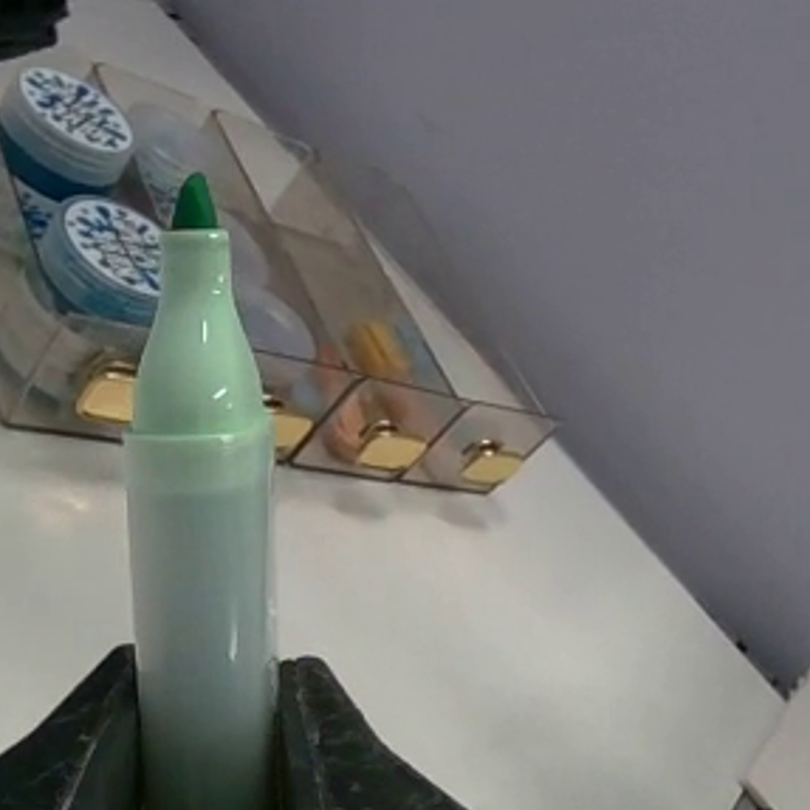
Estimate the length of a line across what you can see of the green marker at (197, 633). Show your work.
True size: about 1.5 cm
Edge pixels: (136, 634), (272, 632)
Size in pixels = sqrt((272 - 136)^2 + (634 - 632)^2) = 136 px
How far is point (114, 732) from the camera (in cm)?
11.6
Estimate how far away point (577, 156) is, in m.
0.748
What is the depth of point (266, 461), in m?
0.117
